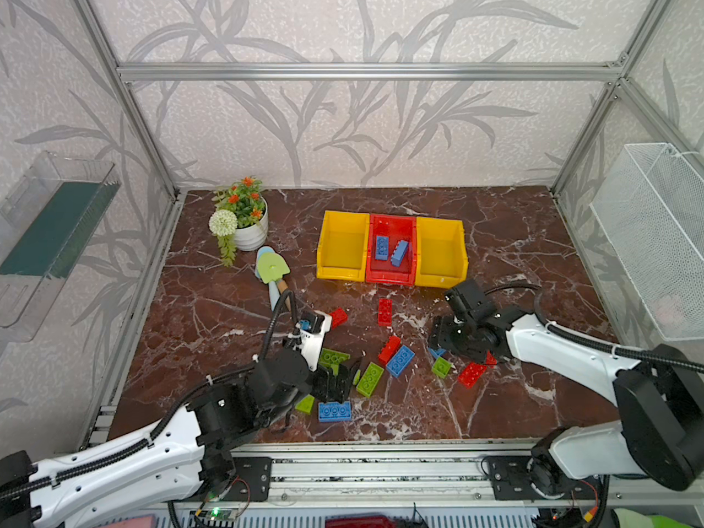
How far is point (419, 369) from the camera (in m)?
0.89
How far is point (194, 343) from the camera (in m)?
0.92
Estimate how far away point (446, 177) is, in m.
1.25
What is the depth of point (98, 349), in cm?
92.4
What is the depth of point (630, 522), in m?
0.69
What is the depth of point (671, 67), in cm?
84.7
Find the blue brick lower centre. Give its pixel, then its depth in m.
(397, 365), 0.872 m
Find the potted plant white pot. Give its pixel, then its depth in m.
(238, 222), 0.981 m
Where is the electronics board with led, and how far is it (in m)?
(211, 519), 0.718 m
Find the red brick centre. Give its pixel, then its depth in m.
(394, 343), 0.907 m
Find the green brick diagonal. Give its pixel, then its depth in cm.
(371, 377), 85.1 cm
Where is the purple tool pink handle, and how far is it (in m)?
(136, 525), 0.689 m
